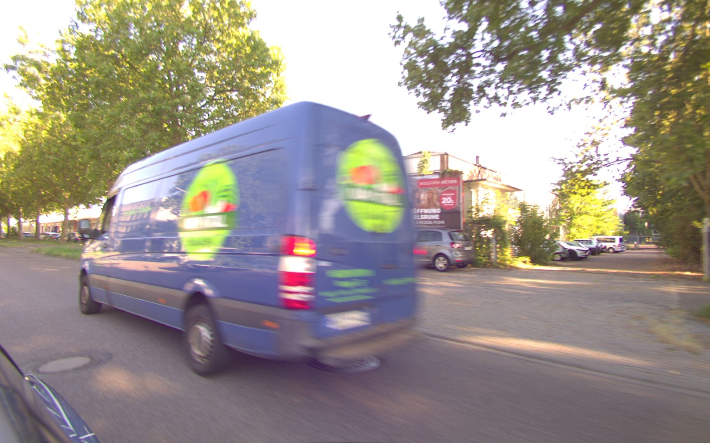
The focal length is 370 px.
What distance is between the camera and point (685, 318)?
23.0ft

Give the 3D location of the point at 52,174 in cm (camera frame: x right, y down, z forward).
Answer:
(-2593, -393, 3224)

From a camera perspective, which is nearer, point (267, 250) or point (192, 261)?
point (267, 250)

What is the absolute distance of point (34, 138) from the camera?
28.0 m

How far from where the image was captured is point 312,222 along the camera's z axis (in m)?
2.75

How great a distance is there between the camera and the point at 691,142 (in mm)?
9350

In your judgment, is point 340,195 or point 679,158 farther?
point 679,158

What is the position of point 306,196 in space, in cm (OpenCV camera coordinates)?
(-33, -18, 283)

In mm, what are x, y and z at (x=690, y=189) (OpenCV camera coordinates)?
(8458, -754, 9161)

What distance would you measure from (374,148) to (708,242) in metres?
14.6

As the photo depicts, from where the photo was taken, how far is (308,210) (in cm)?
280

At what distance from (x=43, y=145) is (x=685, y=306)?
37656 mm

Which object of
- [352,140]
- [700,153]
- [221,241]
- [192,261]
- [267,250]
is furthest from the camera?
[700,153]

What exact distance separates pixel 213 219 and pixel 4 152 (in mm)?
38309

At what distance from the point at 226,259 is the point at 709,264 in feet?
49.8

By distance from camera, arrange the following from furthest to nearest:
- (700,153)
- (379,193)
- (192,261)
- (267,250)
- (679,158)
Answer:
(679,158) → (700,153) → (192,261) → (267,250) → (379,193)

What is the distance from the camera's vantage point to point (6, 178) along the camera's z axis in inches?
1362

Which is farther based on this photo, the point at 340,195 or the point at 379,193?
the point at 340,195

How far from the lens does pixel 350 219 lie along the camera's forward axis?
248 cm

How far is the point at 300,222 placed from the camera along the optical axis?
9.22 ft

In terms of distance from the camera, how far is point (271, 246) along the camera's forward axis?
9.99 feet

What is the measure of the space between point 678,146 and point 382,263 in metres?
10.5

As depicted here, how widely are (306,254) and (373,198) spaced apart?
664mm
